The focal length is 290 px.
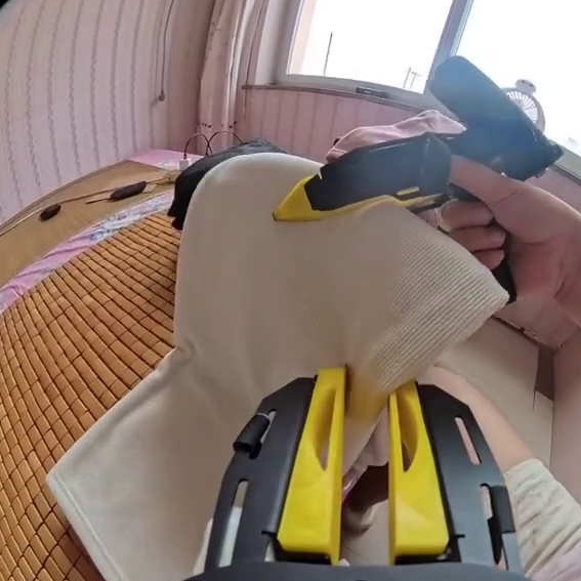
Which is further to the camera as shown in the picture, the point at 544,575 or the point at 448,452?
the point at 544,575

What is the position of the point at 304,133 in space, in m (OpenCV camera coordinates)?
(0.042, -1.089, 1.925)

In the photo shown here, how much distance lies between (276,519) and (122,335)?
25.13 inches

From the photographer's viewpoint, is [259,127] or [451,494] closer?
[451,494]

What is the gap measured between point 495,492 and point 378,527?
1012 mm

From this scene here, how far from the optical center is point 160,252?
841 mm

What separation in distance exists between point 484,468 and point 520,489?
28.2cm

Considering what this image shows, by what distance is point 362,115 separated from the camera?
1636 millimetres

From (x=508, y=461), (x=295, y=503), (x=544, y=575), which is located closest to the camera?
(x=295, y=503)

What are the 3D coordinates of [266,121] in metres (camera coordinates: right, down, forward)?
(-0.237, -1.263, 2.064)

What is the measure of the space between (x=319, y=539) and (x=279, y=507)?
1.3 cm

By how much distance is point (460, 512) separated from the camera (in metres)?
0.046

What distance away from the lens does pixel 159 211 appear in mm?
1095

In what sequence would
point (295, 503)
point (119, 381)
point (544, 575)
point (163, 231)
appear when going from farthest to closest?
point (163, 231) > point (119, 381) > point (544, 575) > point (295, 503)

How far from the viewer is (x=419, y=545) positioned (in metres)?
0.041

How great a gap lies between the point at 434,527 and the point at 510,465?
12.53 inches

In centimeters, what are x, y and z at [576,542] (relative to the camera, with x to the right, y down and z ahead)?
(26.7, 23.2, 10.3)

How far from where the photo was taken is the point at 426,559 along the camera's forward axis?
0.040 meters

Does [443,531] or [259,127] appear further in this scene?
[259,127]

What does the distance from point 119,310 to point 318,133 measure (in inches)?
67.61

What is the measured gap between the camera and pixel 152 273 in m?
0.761

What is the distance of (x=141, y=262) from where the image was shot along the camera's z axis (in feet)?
2.640

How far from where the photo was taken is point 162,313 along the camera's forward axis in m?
0.634
